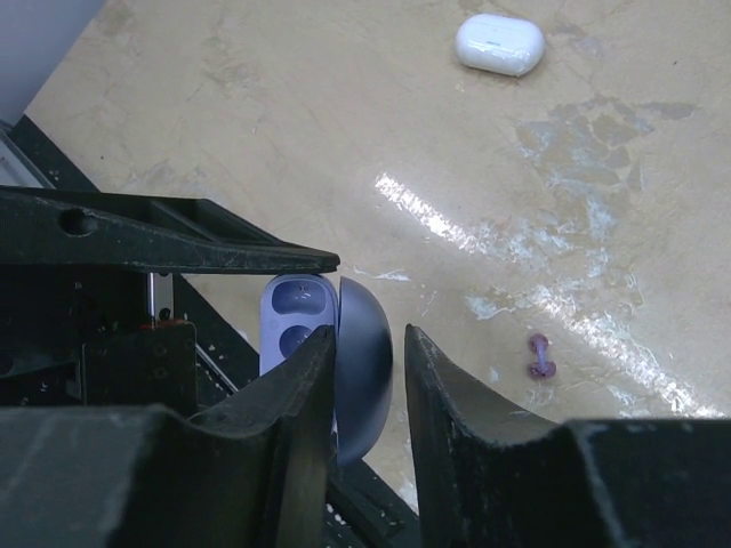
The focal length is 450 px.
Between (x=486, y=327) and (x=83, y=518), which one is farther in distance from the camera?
(x=486, y=327)

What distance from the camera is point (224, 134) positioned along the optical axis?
1.378 feet

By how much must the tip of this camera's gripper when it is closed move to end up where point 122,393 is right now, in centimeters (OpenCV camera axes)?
(-9.9, 2.7, 2.9)

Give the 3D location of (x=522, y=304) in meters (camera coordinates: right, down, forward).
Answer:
(0.103, 0.016, 0.314)

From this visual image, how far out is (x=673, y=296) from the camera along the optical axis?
0.940 ft

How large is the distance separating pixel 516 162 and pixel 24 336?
0.308m

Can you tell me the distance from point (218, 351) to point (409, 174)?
0.216 meters

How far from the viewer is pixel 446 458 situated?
0.070 m

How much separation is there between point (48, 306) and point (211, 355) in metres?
0.235

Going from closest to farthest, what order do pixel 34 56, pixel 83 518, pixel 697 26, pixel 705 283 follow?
pixel 83 518 < pixel 705 283 < pixel 697 26 < pixel 34 56

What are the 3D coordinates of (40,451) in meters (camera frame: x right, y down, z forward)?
(-0.024, 0.012, 0.032)

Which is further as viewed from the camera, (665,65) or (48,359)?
(665,65)

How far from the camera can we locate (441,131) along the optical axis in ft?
1.167

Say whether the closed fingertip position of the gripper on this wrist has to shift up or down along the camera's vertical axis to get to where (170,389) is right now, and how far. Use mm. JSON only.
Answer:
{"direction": "down", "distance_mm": 30}

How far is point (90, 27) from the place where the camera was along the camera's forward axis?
1.671 ft

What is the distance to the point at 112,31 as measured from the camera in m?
0.496

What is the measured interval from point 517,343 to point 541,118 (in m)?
0.168

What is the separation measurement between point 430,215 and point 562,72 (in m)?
0.146

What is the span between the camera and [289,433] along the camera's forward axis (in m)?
0.069

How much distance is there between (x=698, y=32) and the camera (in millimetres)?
312

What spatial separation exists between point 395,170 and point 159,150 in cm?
24.7

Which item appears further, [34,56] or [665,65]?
[34,56]

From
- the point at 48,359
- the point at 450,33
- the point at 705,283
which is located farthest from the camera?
the point at 450,33

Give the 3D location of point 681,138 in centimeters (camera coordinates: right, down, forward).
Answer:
(20.9, -9.7, 30.2)

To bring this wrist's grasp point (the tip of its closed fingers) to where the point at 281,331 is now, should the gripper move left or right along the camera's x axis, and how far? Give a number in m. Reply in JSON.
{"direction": "left", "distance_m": 0.031}

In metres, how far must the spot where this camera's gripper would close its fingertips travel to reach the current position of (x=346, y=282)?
0.023

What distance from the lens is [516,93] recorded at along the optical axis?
34.3 centimetres
